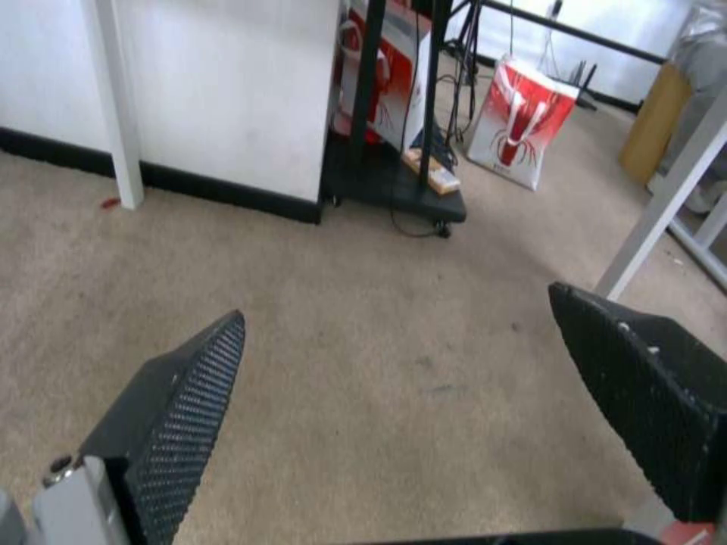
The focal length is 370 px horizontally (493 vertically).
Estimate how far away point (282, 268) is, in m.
0.830
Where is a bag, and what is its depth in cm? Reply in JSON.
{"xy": [526, 107], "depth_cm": 132.0}
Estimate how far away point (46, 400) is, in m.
0.536
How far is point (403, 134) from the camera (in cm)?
106.9
